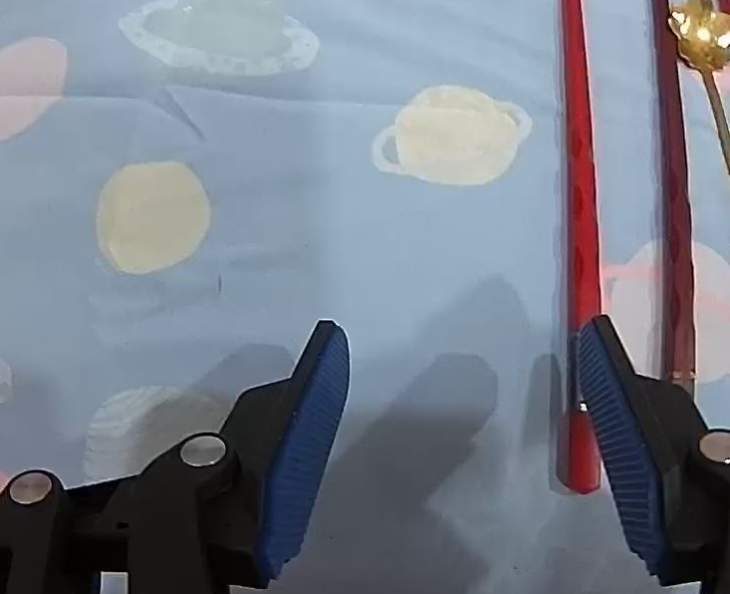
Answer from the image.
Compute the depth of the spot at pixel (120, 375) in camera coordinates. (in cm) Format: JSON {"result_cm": 15.3}
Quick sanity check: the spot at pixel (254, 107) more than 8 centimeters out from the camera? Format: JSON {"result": true}
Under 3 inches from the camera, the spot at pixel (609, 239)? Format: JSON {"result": false}
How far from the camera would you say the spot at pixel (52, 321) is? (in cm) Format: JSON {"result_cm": 15.8}
